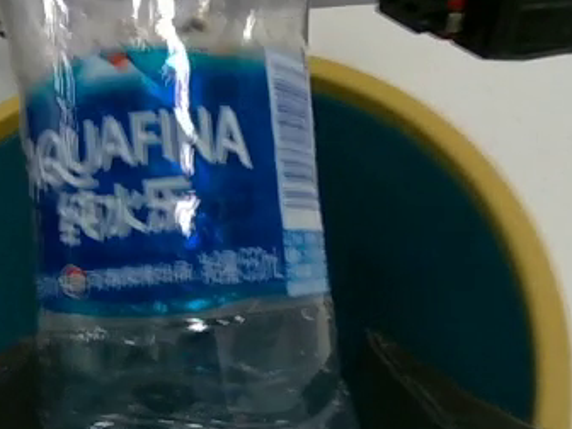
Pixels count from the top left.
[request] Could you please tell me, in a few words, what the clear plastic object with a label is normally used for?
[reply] Holding drinking water
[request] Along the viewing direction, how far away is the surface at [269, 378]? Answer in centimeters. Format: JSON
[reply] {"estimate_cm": 11.5}
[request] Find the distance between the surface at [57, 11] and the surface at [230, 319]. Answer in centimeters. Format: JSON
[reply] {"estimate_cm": 6.0}
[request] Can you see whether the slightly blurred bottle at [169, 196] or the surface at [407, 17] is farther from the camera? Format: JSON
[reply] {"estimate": "surface at [407, 17]"}
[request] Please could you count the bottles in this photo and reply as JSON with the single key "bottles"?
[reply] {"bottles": 1}
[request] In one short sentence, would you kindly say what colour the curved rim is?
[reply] The curved rim is yellow.
